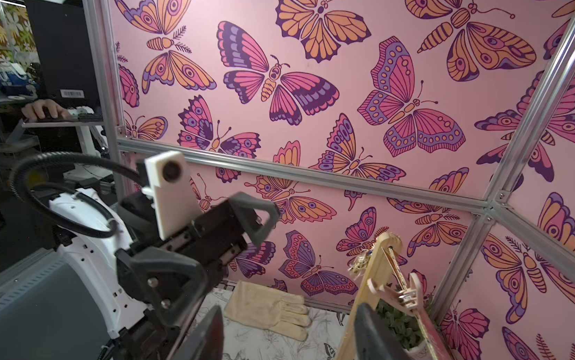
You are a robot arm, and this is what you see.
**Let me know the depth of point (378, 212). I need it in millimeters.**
658

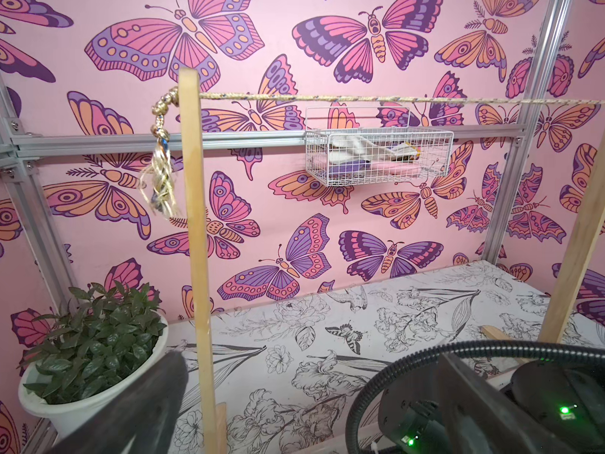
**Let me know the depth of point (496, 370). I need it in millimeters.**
490

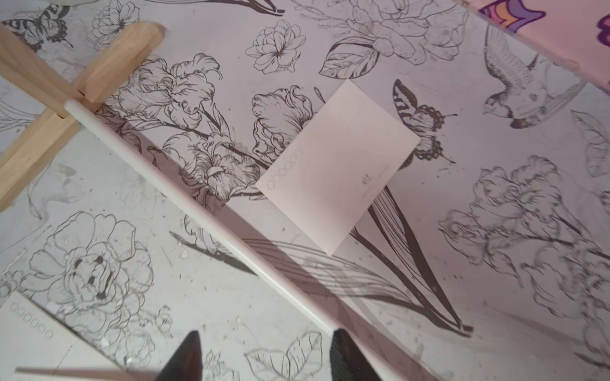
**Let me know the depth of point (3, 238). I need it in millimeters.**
209

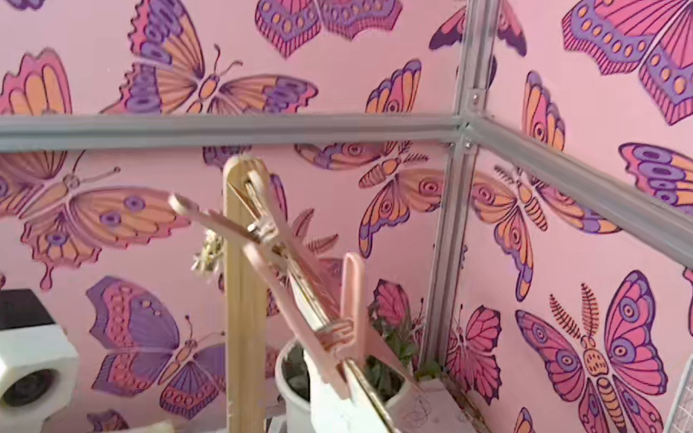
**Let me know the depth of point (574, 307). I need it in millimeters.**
638

